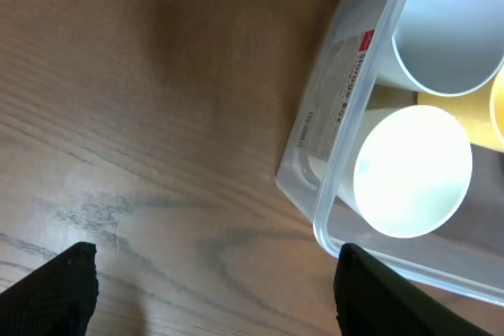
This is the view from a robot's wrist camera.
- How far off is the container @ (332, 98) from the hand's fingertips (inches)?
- The gap between the jaw tips and the container @ (332, 98) is about 6.6 in.
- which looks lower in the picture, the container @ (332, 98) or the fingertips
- The fingertips are lower in the picture.
